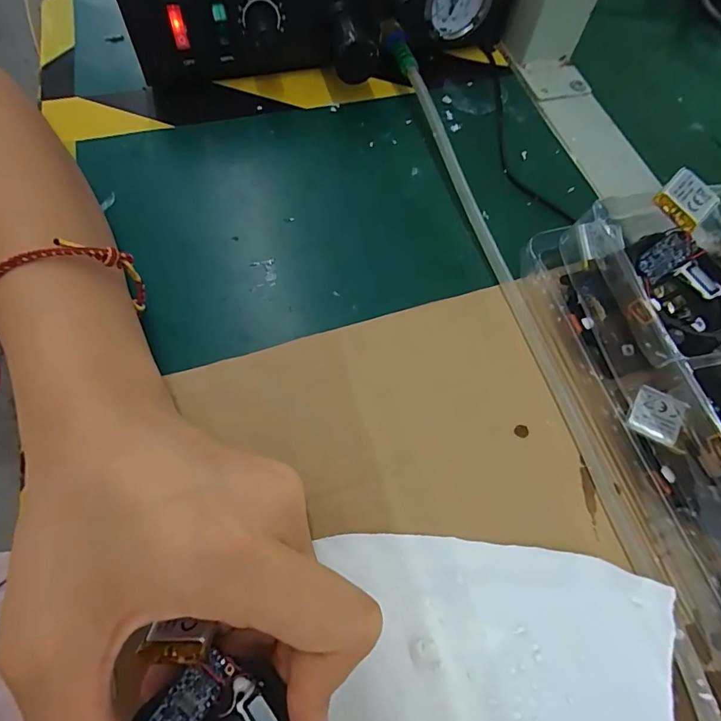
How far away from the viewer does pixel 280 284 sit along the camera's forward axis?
0.222m

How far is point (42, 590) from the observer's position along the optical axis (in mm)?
109

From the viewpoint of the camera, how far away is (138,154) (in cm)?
25.0

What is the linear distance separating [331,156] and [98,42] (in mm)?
187

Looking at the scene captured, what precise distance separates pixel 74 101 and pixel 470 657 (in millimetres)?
355

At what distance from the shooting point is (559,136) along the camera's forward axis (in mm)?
278

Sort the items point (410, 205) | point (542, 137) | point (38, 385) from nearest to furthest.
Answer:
point (38, 385) < point (410, 205) < point (542, 137)

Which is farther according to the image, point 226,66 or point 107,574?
point 226,66

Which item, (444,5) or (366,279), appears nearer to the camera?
(366,279)

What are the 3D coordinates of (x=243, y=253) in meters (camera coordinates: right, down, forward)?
(-0.061, -0.056, 0.230)

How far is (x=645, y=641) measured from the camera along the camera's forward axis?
159mm

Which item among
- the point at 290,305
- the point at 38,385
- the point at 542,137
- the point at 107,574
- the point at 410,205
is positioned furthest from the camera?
the point at 542,137

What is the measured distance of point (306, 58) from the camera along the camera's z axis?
287 millimetres

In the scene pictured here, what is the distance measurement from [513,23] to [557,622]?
0.348m

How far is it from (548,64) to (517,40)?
0.087 ft

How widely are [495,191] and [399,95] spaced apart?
0.099 m

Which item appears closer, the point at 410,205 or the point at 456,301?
the point at 456,301

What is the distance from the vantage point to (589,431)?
193 mm

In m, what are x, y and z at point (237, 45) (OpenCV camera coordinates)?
(-0.074, -0.188, 0.261)

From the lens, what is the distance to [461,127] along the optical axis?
279 mm

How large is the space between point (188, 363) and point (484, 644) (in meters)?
0.160

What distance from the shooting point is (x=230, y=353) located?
7.97 inches

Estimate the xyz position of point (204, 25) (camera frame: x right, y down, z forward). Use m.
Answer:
(-0.088, -0.188, 0.245)
